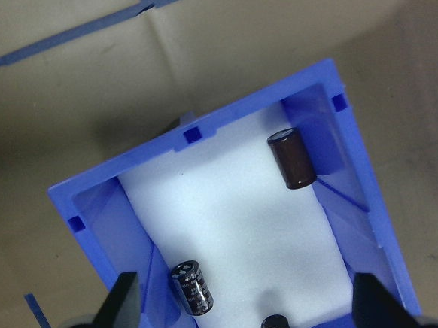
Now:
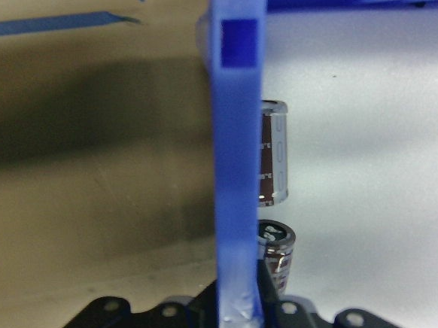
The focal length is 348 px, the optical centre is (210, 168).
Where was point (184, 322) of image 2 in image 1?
on the gripper
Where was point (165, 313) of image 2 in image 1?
on the gripper
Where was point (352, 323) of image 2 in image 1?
on the gripper
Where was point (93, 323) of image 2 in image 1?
on the gripper
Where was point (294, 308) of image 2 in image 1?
on the gripper
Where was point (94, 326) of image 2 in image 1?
on the gripper
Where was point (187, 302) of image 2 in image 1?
on the gripper
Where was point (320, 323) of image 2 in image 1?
on the gripper
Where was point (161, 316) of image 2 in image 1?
on the gripper
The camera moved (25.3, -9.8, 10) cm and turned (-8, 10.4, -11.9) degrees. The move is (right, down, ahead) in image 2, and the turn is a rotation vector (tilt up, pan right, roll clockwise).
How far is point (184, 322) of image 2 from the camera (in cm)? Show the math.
Match in image 1: it moves with the camera, so can't triangulate
Depth by eye ≈ 10.6 cm
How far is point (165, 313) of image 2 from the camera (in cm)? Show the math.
Match in image 1: it moves with the camera, so can't triangulate
Depth by eye ≈ 10.9 cm
